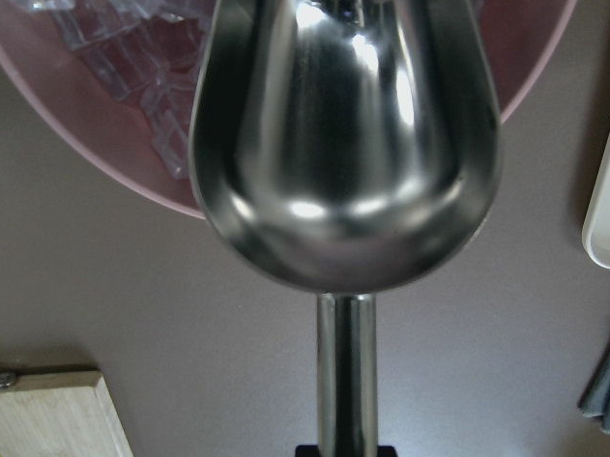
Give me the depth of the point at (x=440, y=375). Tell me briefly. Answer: It's roughly 367 mm from the lens.
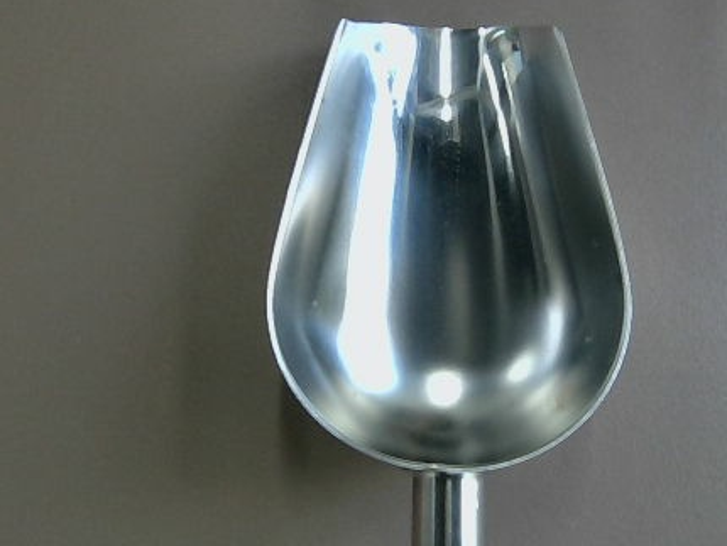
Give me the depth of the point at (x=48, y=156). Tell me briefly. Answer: It's roughly 265 mm from the lens.
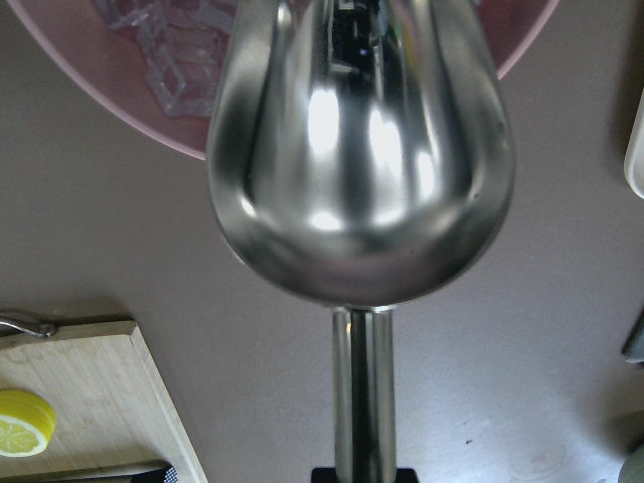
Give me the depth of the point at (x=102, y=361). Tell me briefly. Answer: It's roughly 359 mm from the lens.
